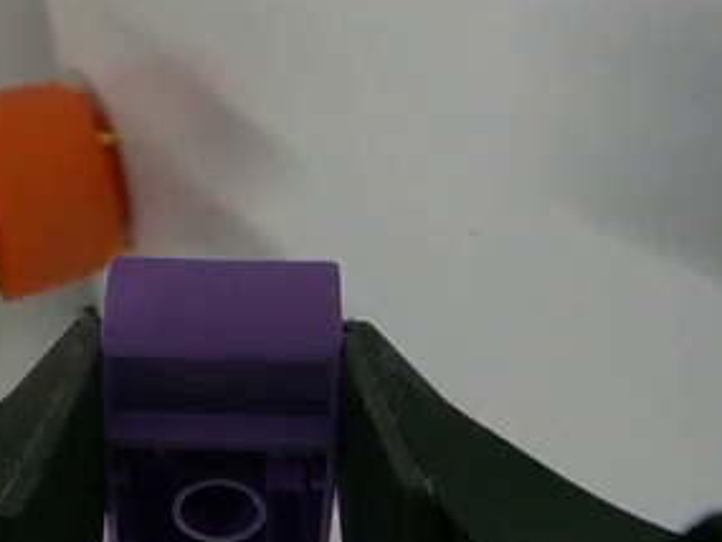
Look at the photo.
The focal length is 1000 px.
Q1. Camera distance of pixel (x=391, y=305) in millimetres?
A1. 400 mm

Q2. Camera distance of pixel (x=464, y=462) in millimetres?
A2. 91 mm

Q3. Camera distance of pixel (x=596, y=18) in millimetres?
A3. 259 mm

